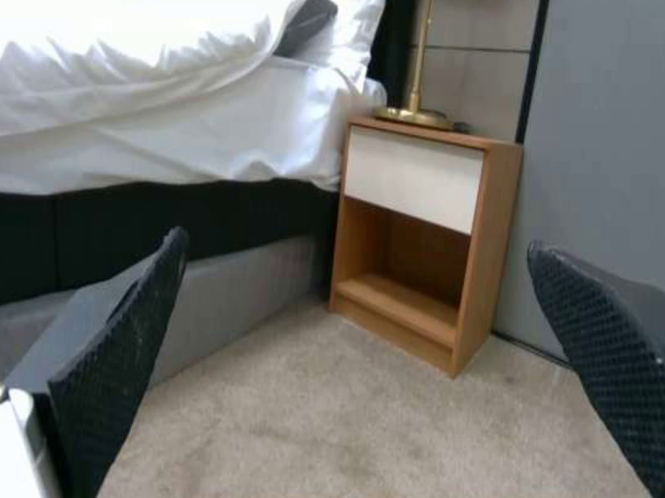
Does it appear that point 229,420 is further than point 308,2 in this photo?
No

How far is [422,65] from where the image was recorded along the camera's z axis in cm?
107.0

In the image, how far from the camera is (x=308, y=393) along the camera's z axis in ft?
2.75

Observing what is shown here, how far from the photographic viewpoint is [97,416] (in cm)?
7.8

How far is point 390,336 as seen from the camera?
107.3 cm

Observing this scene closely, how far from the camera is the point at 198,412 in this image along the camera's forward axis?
29.06 inches

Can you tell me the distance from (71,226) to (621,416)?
2.362 ft

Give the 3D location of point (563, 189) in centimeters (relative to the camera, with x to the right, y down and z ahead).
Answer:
(60.6, -11.7, 104.5)

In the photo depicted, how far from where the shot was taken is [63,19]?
0.53 metres

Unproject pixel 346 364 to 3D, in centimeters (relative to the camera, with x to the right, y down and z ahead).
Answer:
(3.2, 20.9, 95.1)

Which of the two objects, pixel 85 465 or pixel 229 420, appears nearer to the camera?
pixel 85 465

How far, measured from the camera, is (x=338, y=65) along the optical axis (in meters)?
1.05

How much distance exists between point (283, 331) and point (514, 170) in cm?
68.6

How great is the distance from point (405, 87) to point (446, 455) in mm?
842

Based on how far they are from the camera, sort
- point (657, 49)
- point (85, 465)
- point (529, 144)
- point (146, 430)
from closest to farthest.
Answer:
point (85, 465)
point (146, 430)
point (657, 49)
point (529, 144)

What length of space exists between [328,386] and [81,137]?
57.8cm

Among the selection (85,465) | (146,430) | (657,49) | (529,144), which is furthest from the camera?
(529,144)

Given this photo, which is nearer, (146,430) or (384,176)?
(146,430)

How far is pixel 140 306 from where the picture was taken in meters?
0.09

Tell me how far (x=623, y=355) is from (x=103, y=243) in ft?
2.42

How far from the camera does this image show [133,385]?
9.0 centimetres

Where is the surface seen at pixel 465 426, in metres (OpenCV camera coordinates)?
(0.272, 0.276, 0.811)

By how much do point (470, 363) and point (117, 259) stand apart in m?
0.84
